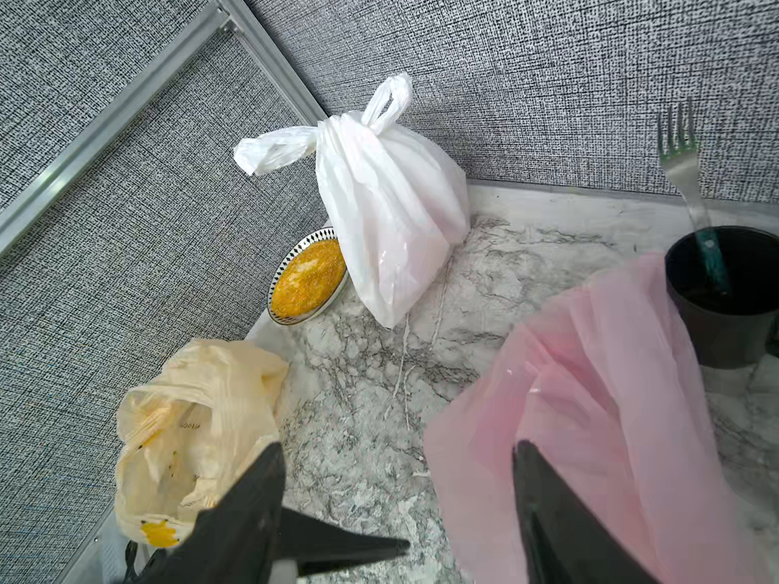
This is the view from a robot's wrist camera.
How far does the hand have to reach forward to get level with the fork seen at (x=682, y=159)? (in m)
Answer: 0.222 metres.
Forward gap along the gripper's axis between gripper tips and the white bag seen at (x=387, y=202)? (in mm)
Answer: 373 millimetres.
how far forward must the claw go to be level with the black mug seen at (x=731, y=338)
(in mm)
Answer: 159 millimetres.
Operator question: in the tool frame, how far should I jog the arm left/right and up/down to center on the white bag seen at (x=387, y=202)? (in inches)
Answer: Left: 0.7 inches, down: 1.5 inches.
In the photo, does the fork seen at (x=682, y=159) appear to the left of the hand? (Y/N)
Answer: N.
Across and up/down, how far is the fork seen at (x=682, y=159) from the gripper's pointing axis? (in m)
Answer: Right: 0.227 metres, up: 0.039 metres.
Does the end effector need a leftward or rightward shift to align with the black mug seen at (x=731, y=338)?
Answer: Right.
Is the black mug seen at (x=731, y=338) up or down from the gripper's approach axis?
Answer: Down.
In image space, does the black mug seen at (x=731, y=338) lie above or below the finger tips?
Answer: Above.
